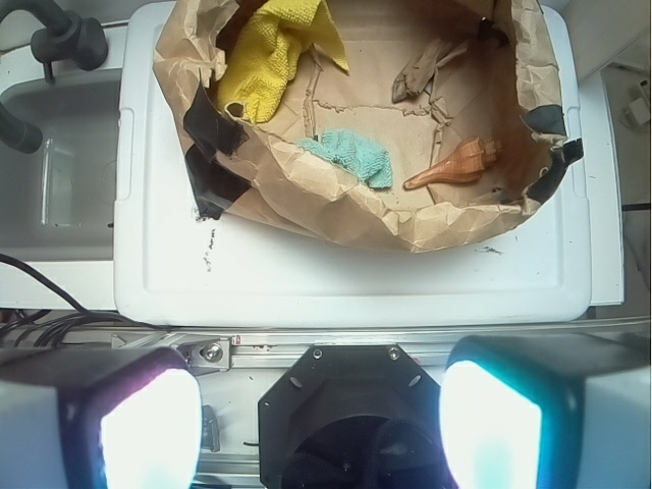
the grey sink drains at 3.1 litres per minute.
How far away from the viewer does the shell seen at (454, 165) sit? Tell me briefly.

It's about 267 mm away.

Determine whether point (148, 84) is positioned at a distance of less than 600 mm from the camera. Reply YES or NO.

YES

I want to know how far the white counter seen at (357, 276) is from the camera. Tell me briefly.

It's about 284 mm away.

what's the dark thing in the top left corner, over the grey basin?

it's a faucet.

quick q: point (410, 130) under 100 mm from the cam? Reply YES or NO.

NO

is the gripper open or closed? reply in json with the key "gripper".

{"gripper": "open"}

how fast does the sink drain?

3.1 litres per minute

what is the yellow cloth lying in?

the yellow cloth is in a brown paper bag with its top cut open.

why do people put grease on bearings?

grease cuts friction and wear so the bearing turns smoothly and lasts longer.

